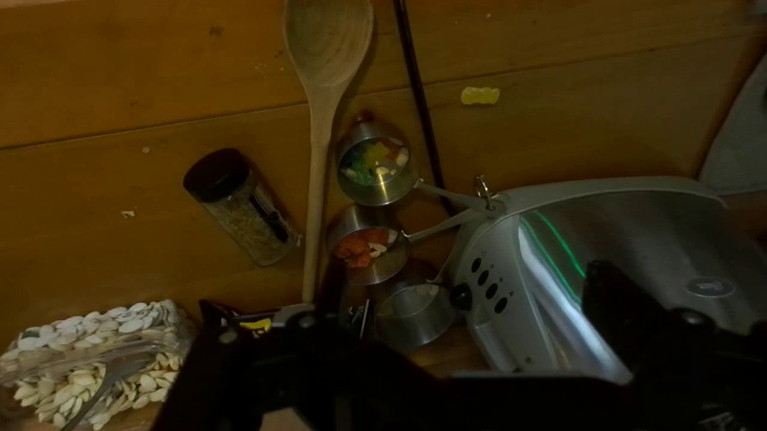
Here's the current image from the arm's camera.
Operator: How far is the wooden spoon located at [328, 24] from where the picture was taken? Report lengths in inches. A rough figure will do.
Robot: 11 in
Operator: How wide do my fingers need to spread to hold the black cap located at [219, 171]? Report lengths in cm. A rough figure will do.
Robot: 4 cm
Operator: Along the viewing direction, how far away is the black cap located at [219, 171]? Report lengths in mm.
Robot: 297 mm
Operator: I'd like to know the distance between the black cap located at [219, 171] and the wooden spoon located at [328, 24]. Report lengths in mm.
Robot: 120 mm
